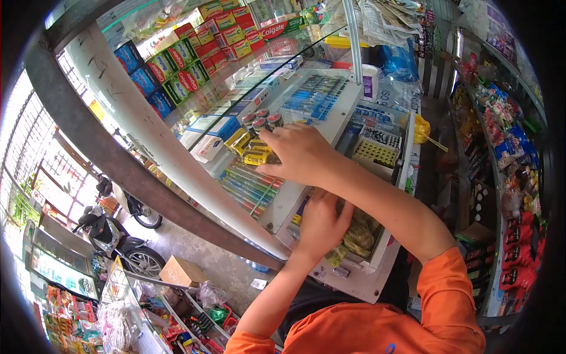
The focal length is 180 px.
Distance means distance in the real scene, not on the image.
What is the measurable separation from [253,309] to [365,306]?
0.987 ft

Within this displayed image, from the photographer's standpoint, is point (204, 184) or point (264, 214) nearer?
point (204, 184)

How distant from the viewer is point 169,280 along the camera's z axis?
112.4cm

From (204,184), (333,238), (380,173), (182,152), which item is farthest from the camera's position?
(380,173)

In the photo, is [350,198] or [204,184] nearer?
[204,184]

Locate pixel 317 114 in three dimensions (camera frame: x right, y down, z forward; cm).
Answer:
(10.5, -16.2, 43.8)

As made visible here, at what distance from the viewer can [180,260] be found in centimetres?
133.1

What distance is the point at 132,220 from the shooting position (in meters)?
2.273

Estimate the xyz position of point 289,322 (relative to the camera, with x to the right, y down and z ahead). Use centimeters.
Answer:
(3.8, 43.0, 41.4)

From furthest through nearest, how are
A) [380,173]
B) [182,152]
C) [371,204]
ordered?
[380,173], [371,204], [182,152]

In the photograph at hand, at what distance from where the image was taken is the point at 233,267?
4.565 ft

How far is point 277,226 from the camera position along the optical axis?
1.029 feet

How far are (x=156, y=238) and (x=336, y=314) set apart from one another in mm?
2104

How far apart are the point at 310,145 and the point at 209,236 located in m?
0.179

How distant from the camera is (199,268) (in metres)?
1.416

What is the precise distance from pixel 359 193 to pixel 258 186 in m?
0.200

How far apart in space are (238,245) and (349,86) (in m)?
0.545

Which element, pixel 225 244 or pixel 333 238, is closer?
pixel 225 244

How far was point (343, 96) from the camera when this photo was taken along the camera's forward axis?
1.519 ft

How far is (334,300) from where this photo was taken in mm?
428

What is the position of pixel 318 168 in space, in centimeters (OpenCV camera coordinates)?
(5.8, -1.4, 24.6)

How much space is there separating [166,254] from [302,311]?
1702 millimetres

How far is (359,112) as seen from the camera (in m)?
0.508
